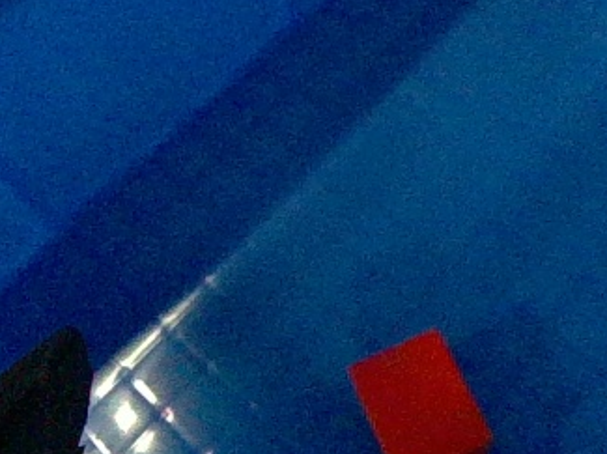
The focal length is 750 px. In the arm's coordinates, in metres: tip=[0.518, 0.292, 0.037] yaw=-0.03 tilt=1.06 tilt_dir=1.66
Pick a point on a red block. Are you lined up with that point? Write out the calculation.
Red block: at (424, 434)
Where the gripper would land if it went straight down: (462, 440)
Gap right in the picture ≈ -0.010 m
Gap up in the picture ≈ 0.002 m
Picture right, in the arm's axes = (cos(yaw), sin(yaw)) = (cos(-0.03), sin(-0.03)) = (1.000, -0.030)
Picture up, in the arm's axes = (-sin(yaw), cos(yaw)) = (0.030, 1.000)
Move = gap right × picture right + gap up × picture up = -0.010 × (1.000, -0.030) + 0.002 × (0.030, 1.000) = (-0.010, 0.002) m
New position = tip + move = (0.518, 0.292) + (-0.010, 0.002) = (0.508, 0.294) m
Length of the move = √((-0.010)² + 0.002²) = 0.010 m
Lined up (within 0.02 m)? 0.010 < 0.02, so yes
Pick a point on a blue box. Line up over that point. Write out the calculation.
Blue box: at (12, 98)
Where the gripper would land if it went straight down: (462, 440)
Gap right in the picture ≈ -0.137 m
Gap up in the picture ≈ 0.101 m
Picture right, in the arm's axes = (cos(yaw), sin(yaw)) = (cos(-0.03), sin(-0.03)) = (1.000, -0.030)
Picture up, in the arm's axes = (-sin(yaw), cos(yaw)) = (0.030, 1.000)
Move = gap right × picture right + gap up × picture up = -0.137 × (1.000, -0.030) + 0.101 × (0.030, 1.000) = (-0.134, 0.105) m
New position = tip + move = (0.518, 0.292) + (-0.134, 0.105) = (0.384, 0.397) m
Length of the move = √((-0.134)² + 0.105²) = 0.170 m
Lined up before moving (within 0.02 m)? 0.170 ≥ 0.02, so no
